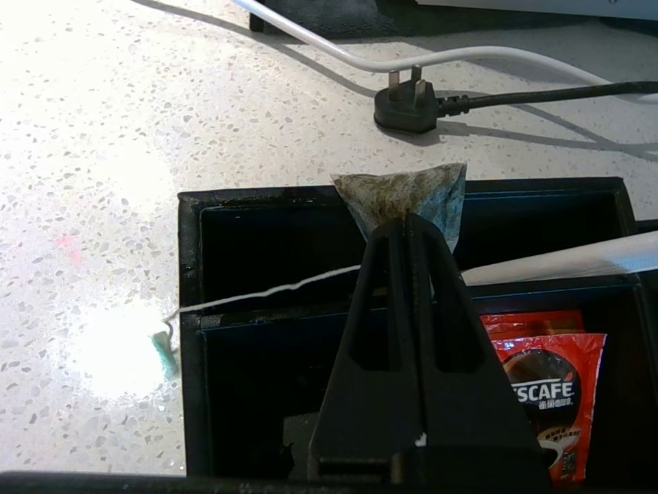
- Judge whether the small teal tag near x=163, y=346 lies more than 11 inches away from the camera. Reply YES or NO.
- NO
- Is pixel x=27, y=355 less than 20 inches out from the lens? Reply YES or NO.
- YES
- Which one is closer to the lens, pixel x=519, y=285 or pixel x=116, y=89, in this image?
- pixel x=519, y=285
- Is distance camera to the black organiser tray near x=192, y=275 smaller than 4.2 inches? Reply YES or NO.
- NO
